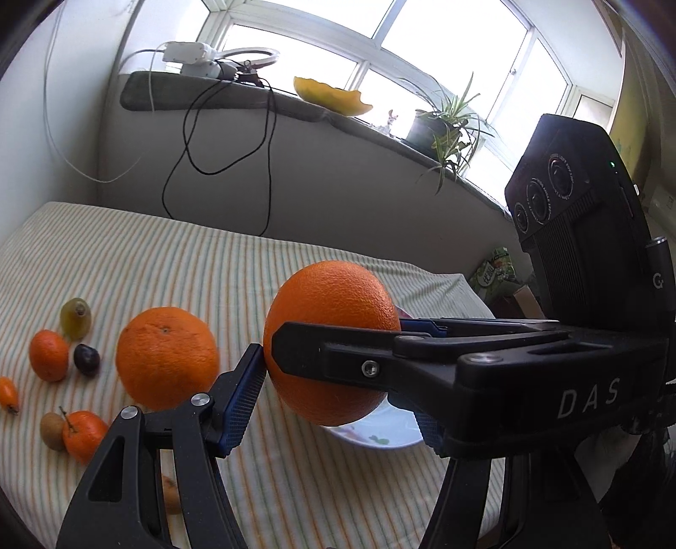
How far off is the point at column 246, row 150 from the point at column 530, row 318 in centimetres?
about 94.3 cm

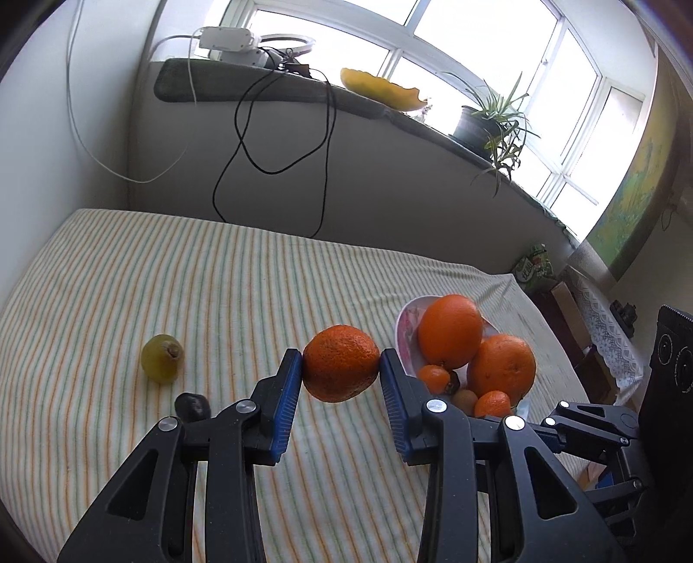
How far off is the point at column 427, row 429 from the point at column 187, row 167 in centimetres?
about 51.8 cm

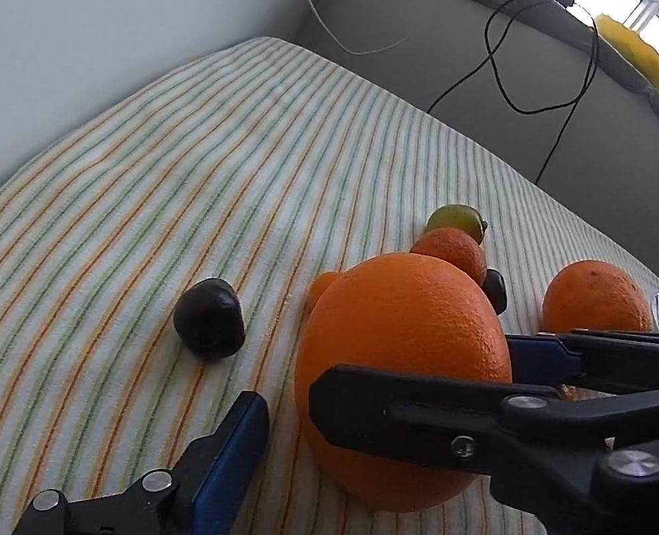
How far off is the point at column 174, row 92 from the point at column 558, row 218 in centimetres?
about 34.9 cm

